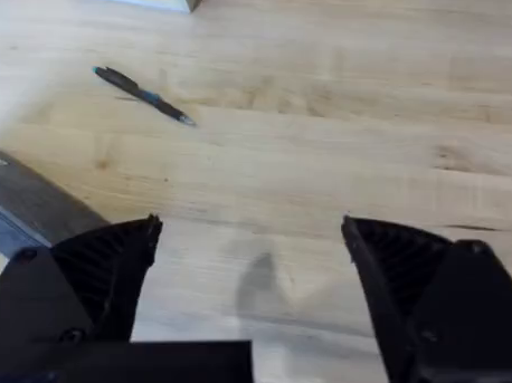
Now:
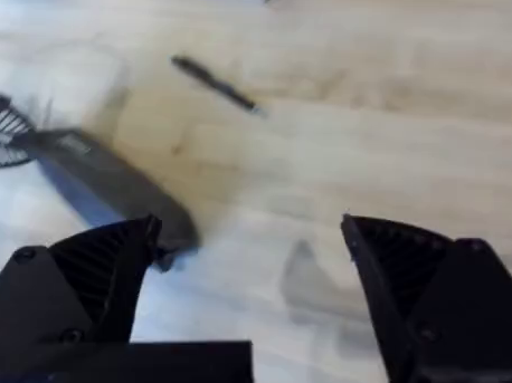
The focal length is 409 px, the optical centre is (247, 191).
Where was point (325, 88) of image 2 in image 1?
[252, 96]
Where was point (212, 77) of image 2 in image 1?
[137, 87]
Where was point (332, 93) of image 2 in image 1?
[258, 100]
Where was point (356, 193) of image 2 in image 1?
[287, 196]
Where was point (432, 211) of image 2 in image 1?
[359, 208]
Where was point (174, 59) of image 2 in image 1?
[97, 70]
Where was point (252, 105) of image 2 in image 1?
[179, 115]
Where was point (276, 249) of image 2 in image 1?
[212, 258]
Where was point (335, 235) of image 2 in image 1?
[271, 238]
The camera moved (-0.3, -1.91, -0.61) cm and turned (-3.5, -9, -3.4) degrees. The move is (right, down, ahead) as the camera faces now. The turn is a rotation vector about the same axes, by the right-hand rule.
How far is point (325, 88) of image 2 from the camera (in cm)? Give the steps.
In image 1: (252, 96)
Lens distortion: small
Without the rotation = (252, 96) rotated by (3.5, 9, 3.4) degrees = (324, 70)
Parallax in y = 70 - 88 = -18 px
Pixels from centre = 70 - 191 = -121 px
Depth = (focal length * move down - pixels from centre * move ahead) / parallax = (409 * (-1.91) - (-121) * (-0.61)) / (-18) = (-781.19 - 73.81) / (-18) = -855 / (-18) = 47.5 cm
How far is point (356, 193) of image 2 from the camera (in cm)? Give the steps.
In image 1: (287, 196)
Lens distortion: small
Without the rotation = (287, 196) rotated by (3.5, 9, 3.4) degrees = (354, 175)
Parallax in y = 175 - 193 = -18 px
Pixels from centre = 175 - 191 = -16 px
Depth = (focal length * move down - pixels from centre * move ahead) / parallax = (409 * (-1.91) - (-16) * (-0.61)) / (-18) = (-781.19 - 9.76) / (-18) = -790.95 / (-18) = 43.9 cm
